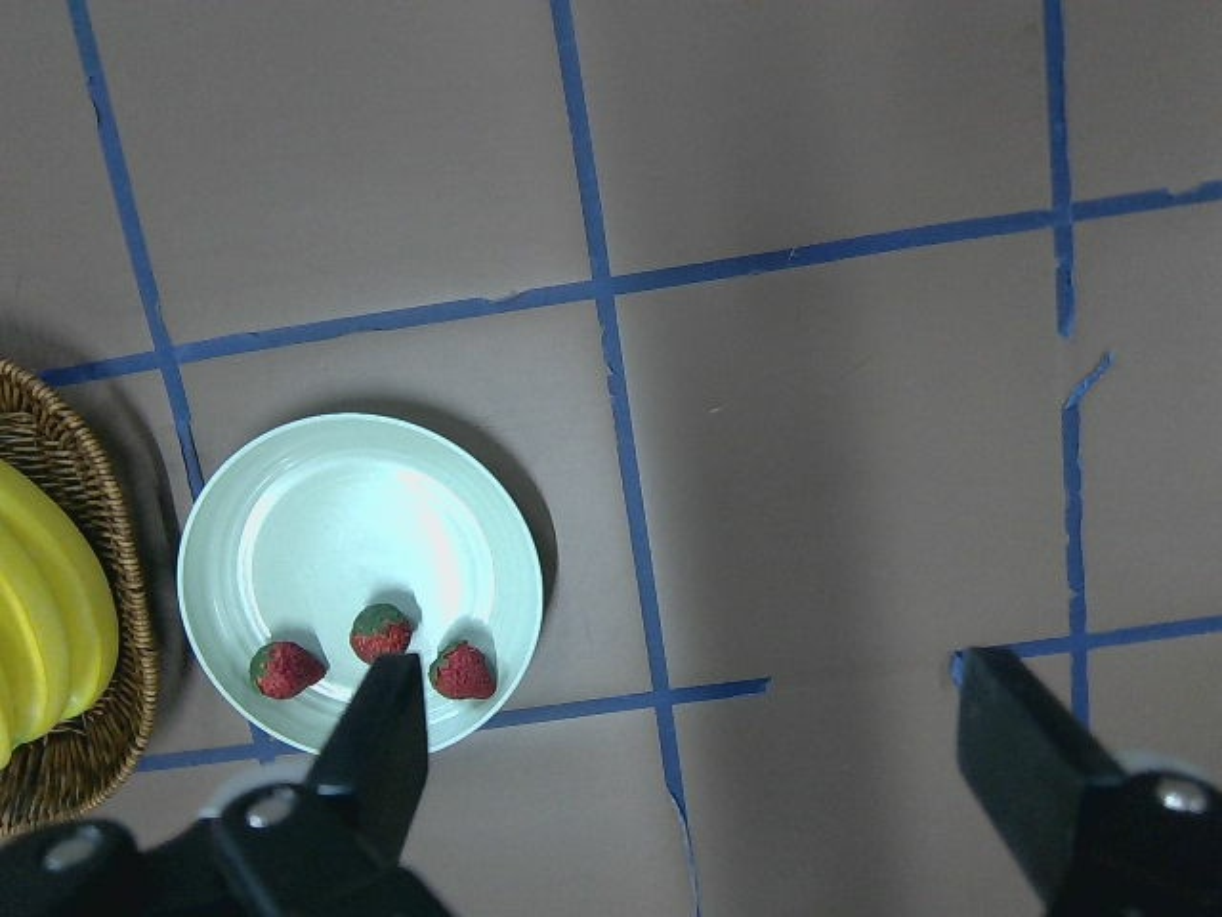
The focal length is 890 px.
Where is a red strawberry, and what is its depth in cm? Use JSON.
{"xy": [461, 673], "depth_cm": 47.8}
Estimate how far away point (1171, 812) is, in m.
0.096
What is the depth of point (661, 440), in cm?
48.1
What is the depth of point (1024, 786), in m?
0.121
